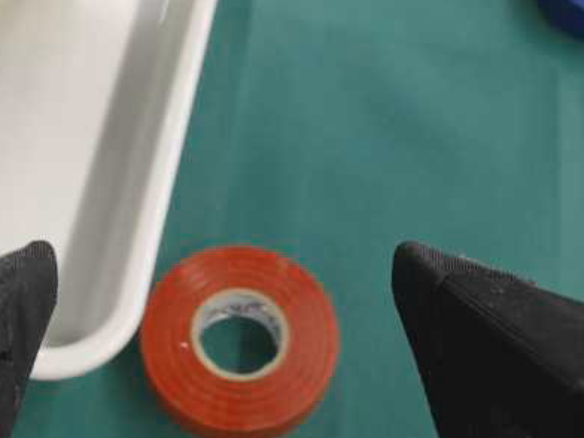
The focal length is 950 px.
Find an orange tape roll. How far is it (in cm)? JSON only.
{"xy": [233, 282], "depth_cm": 36.4}
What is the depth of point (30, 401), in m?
0.357
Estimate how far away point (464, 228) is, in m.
0.400
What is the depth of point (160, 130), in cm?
37.2
